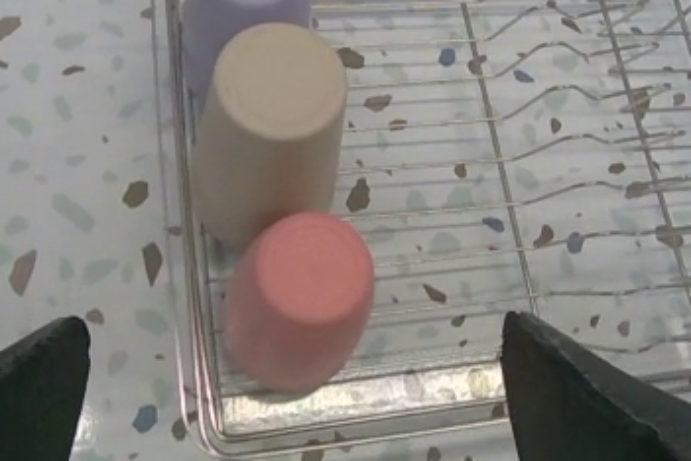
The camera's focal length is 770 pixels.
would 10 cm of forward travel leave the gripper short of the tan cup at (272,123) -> yep
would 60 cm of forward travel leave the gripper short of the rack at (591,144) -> nope
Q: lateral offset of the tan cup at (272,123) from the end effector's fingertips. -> left: 2.0 cm
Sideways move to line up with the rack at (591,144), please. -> right: 18.9 cm
